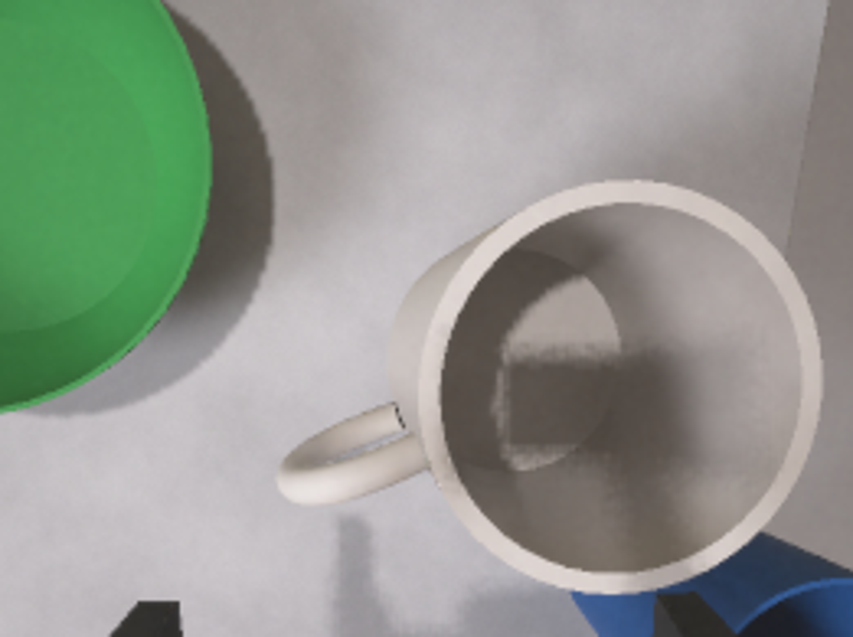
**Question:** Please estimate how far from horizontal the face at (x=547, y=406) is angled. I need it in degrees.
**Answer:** 0°

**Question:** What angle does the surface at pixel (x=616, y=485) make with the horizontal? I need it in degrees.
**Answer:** 89°

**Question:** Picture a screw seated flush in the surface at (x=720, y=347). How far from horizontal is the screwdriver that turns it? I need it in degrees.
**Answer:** 1°

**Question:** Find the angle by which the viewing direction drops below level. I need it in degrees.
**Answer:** 82°

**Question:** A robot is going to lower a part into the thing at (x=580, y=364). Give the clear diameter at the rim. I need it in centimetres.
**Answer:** 8.3 centimetres

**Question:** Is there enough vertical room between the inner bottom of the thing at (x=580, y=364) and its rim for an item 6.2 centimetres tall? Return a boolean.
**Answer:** true

